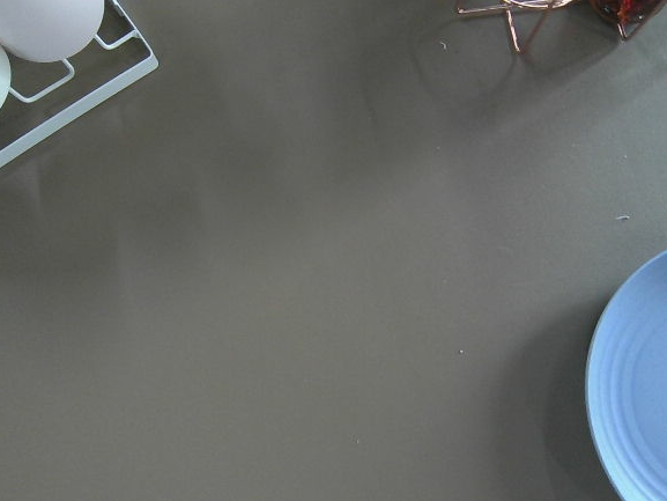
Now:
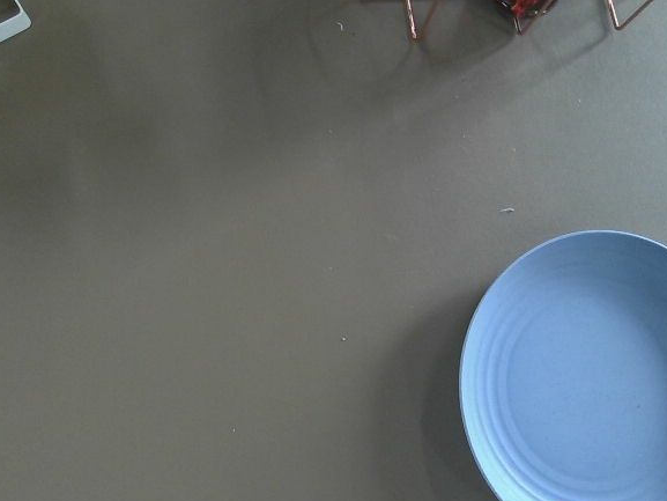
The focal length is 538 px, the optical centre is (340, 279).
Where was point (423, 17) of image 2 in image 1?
[527, 32]
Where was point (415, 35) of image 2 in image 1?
[518, 48]
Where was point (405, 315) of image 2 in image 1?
[522, 326]
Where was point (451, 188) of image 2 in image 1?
[562, 197]
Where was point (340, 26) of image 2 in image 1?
[443, 45]
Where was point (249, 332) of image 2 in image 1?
[368, 346]
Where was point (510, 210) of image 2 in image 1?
[625, 217]
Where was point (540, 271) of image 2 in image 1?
[662, 279]
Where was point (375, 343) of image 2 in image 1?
[492, 355]
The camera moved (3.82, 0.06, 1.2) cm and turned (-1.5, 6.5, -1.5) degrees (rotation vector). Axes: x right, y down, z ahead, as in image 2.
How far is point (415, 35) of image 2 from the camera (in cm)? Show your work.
Same point in image 1: (518, 48)
Lens distortion: small
With the camera's turn undone = (518, 48) rotated by (1.5, -6.5, 1.5) degrees = (460, 42)
Parallax in x = 460 - 415 = 45 px
Pixels from centre = 460 - 340 = 120 px
Depth = (focal length × move right - pixels from centre × move ahead) / parallax = (538 × 3.82 - 120 × 1.2) / 45 = (2055.16 - 144) / 45 = 1911.16 / 45 = 42.5 cm
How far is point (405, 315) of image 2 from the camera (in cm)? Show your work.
Same point in image 1: (522, 326)
Lens distortion: small
With the camera's turn undone = (522, 326) rotated by (1.5, -6.5, 1.5) degrees = (455, 314)
Parallax in x = 455 - 405 = 50 px
Pixels from centre = 455 - 340 = 115 px
Depth = (focal length × move right - pixels from centre × move ahead) / parallax = (538 × 3.82 - 115 × 1.2) / 50 = (2055.16 - 138) / 50 = 1917.16 / 50 = 38.3 cm
